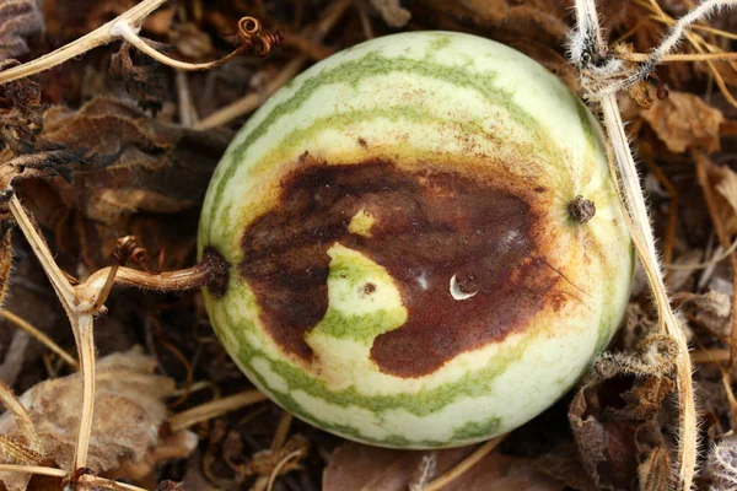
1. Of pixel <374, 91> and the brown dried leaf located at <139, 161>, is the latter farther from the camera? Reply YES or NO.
YES
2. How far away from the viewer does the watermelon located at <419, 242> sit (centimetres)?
approx. 48.0 cm
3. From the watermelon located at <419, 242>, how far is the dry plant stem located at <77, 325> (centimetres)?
approx. 13.2 cm
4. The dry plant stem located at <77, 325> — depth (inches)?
approx. 19.1 in
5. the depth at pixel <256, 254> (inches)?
approx. 19.6 in
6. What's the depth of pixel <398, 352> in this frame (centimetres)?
approx. 48.2 cm
